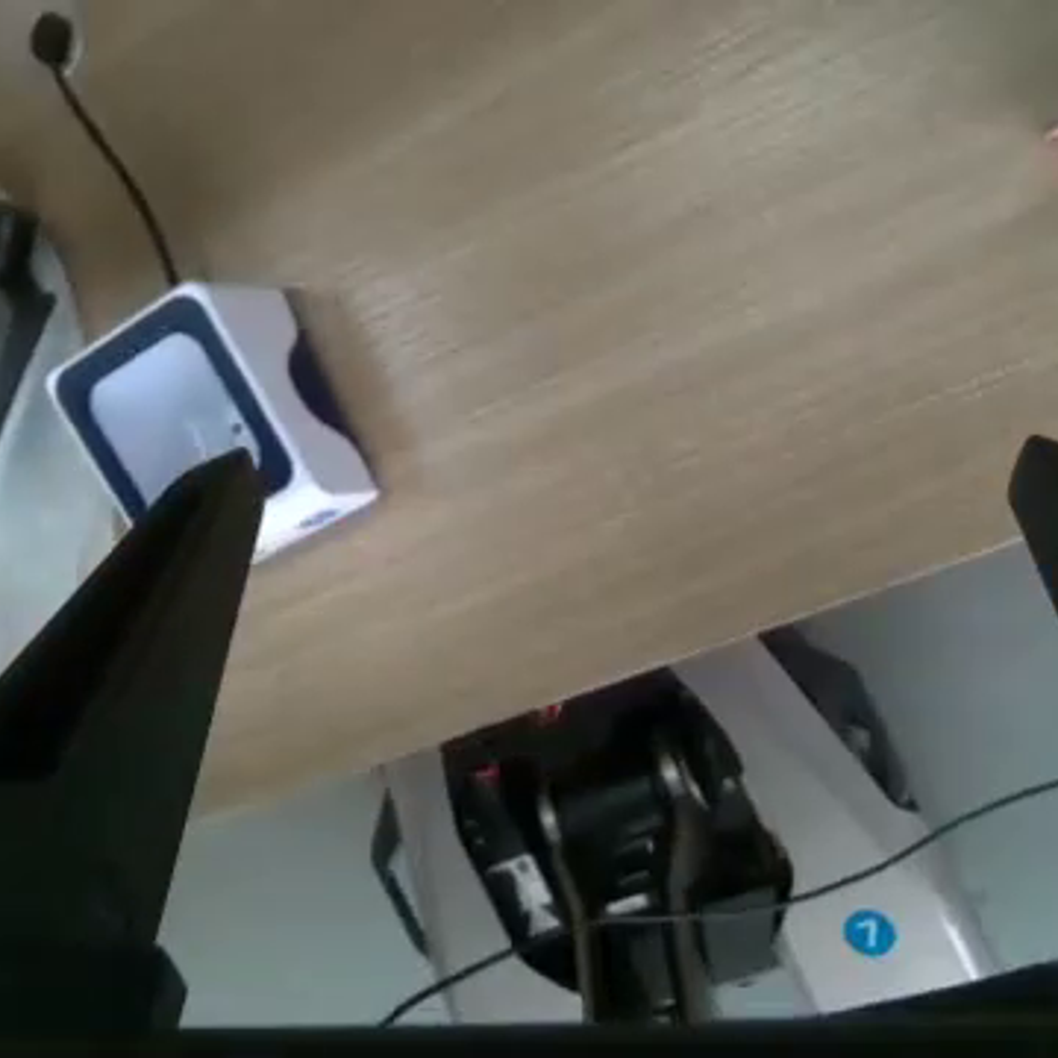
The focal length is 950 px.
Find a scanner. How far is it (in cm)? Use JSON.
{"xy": [163, 398], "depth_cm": 40.7}
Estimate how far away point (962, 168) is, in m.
0.369
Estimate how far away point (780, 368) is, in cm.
39.4
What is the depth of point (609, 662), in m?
0.423
